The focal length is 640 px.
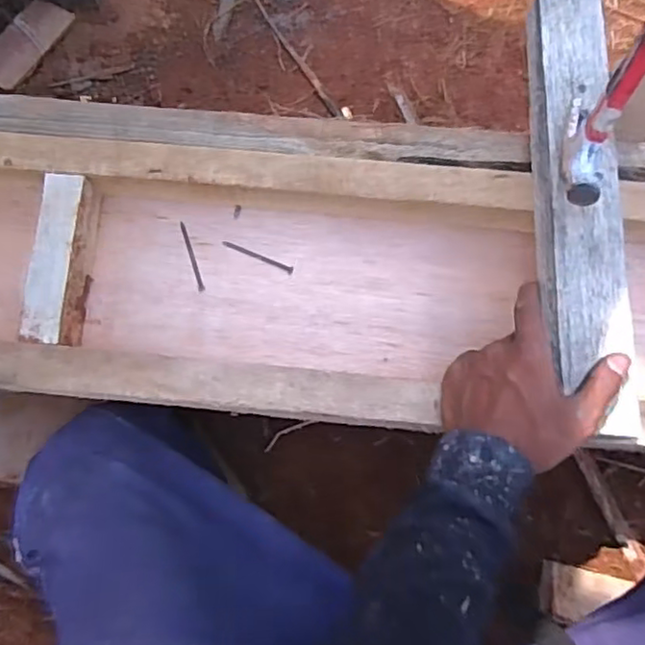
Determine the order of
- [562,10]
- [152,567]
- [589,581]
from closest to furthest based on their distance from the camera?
[152,567] → [562,10] → [589,581]

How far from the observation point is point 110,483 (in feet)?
1.804

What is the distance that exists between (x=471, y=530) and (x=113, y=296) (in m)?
0.372

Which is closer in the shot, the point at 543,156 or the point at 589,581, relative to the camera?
the point at 543,156

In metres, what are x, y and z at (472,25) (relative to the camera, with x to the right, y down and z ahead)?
(0.246, -0.491, 1.014)

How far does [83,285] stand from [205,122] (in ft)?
0.645

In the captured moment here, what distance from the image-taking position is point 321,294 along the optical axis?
0.605m

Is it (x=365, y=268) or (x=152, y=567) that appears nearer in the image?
(x=152, y=567)

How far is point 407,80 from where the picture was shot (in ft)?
3.170

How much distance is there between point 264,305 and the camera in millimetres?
602

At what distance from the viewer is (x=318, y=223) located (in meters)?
0.620

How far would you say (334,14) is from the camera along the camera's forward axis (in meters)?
1.000

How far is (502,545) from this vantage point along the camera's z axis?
438mm

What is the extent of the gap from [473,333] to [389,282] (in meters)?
0.088

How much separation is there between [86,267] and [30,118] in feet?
0.545

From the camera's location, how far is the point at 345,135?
1.994ft

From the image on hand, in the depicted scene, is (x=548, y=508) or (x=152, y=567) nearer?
(x=152, y=567)

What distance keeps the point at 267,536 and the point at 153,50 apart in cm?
79.4

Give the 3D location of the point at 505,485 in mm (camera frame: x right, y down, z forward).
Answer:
(122, 106, 464)

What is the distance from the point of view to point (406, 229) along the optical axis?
2.014 feet

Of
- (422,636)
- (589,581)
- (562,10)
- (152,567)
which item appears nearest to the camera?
(422,636)

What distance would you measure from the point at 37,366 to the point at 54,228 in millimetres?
122

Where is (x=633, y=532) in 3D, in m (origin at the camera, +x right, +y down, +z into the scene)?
(0.350, 0.229, 0.797)
